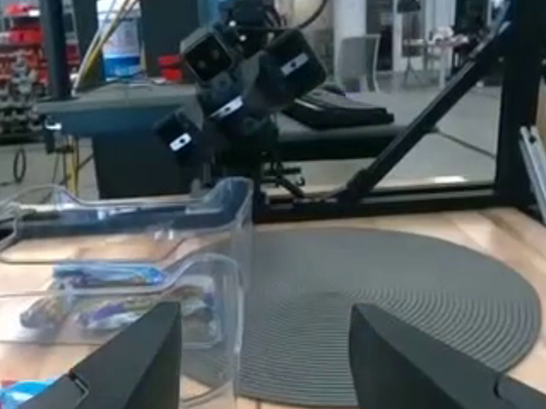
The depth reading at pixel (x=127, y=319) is nineteen inches.
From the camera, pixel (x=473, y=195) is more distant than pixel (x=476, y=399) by twenty-eight inches.
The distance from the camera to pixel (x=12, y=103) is one hundred eighty-six inches.
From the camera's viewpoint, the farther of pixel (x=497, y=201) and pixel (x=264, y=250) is pixel (x=497, y=201).
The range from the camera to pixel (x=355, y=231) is twenty-seven inches.
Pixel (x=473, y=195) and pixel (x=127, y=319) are twenty inches apart.
